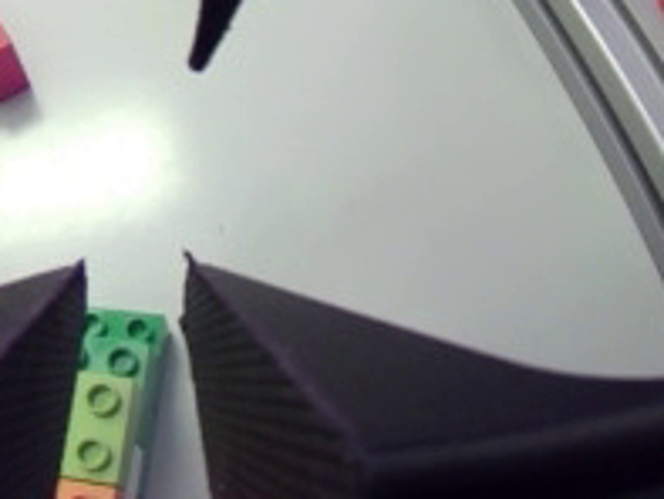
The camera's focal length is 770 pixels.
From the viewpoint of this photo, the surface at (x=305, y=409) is 6.6 cm away.
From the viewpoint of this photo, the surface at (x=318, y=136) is 30.7 cm away.
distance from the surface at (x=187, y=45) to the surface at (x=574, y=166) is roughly 17.5 cm
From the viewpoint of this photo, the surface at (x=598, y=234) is 29.9 cm away.
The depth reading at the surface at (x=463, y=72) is 32.5 cm.
